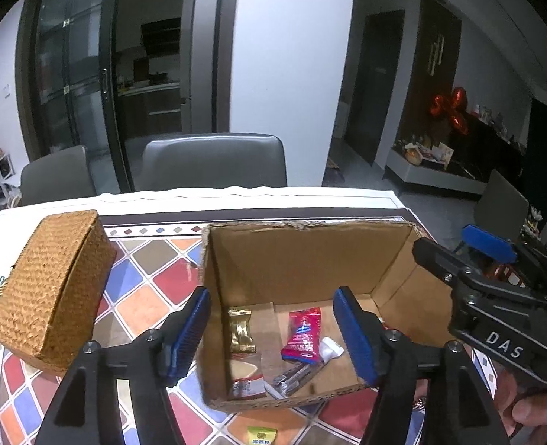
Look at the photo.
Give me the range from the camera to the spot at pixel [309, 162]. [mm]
about 1346mm
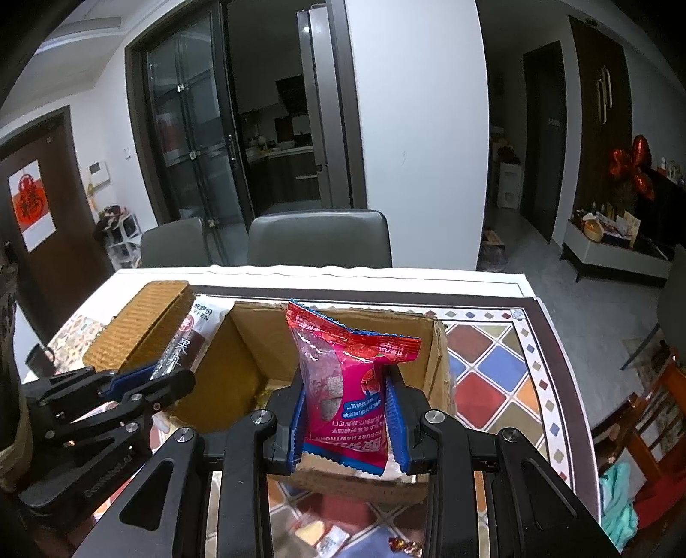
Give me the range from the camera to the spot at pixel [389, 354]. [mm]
about 100mm
